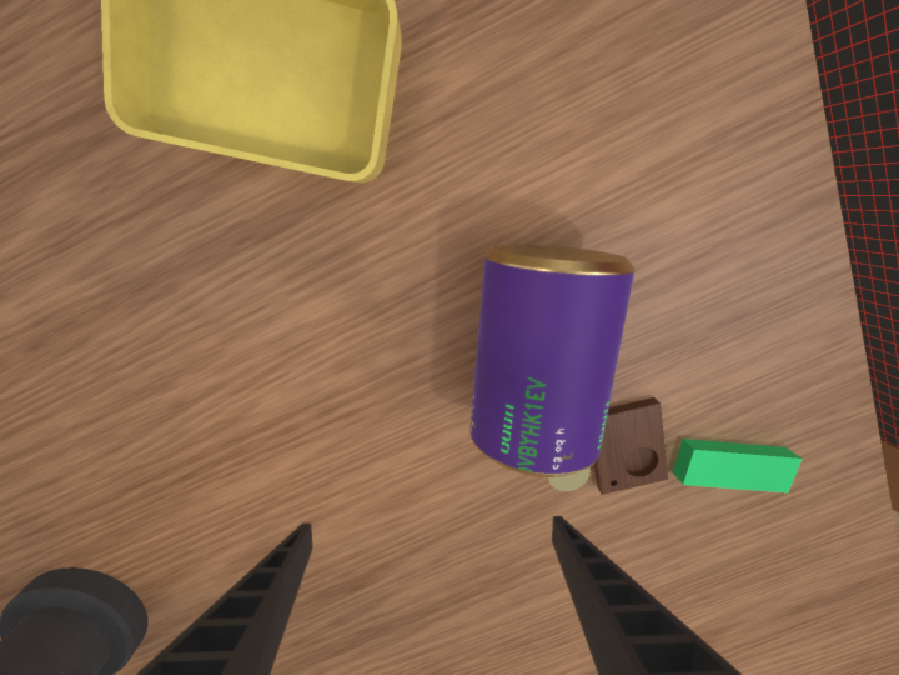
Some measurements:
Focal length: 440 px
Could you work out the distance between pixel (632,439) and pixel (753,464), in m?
0.09 meters
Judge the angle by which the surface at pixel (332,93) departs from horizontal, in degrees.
0 degrees
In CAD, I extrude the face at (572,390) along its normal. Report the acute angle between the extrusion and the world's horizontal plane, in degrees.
82 degrees
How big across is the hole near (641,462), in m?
0.02 meters
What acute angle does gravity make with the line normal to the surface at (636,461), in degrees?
0 degrees
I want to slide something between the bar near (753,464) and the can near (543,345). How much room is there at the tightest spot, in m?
0.08 meters
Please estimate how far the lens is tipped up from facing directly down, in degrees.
18 degrees
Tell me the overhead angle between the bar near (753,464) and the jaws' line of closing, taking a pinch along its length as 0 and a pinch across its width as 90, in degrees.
7 degrees
